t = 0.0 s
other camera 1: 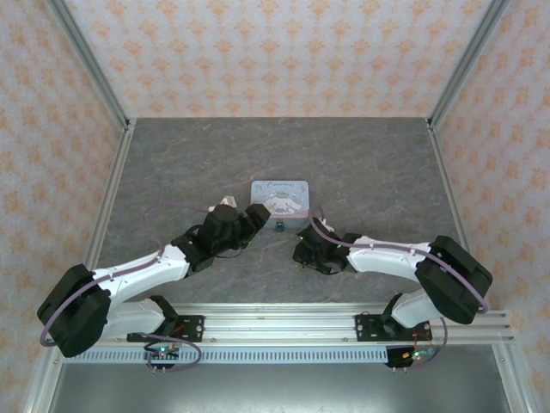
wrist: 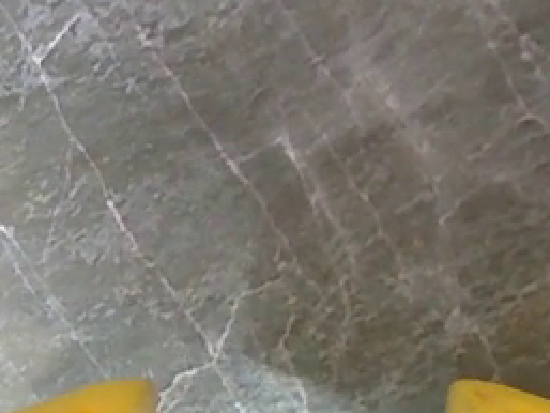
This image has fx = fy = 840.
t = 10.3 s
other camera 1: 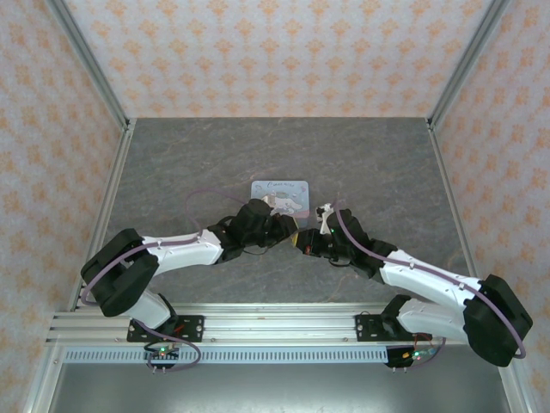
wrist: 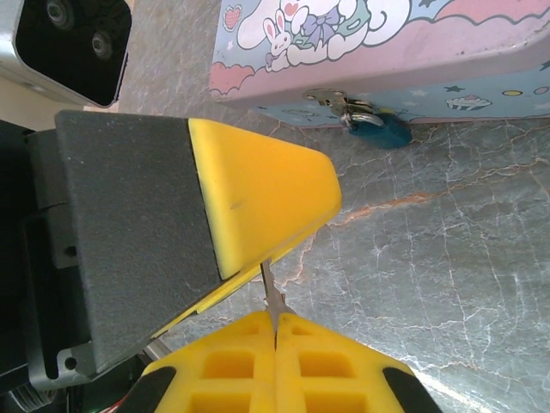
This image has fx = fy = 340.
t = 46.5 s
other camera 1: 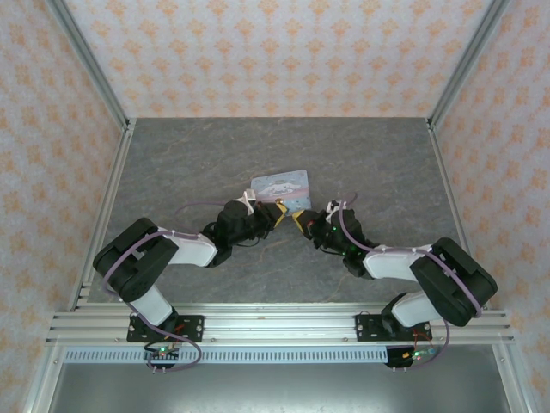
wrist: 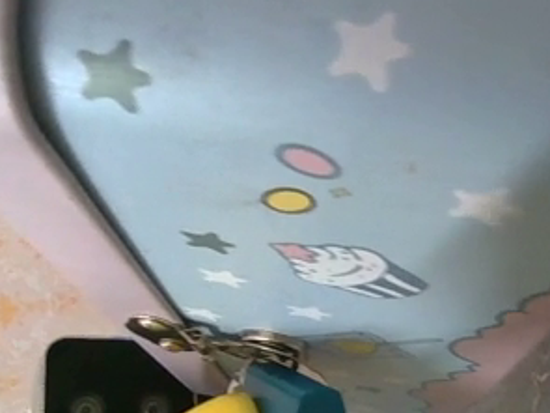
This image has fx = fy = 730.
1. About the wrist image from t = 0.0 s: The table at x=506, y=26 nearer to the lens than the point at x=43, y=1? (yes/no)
Yes
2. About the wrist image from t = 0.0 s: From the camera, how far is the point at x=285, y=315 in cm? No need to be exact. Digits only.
10
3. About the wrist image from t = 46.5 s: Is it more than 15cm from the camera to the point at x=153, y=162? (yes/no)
No
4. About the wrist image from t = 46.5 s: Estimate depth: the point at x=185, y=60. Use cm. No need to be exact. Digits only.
6
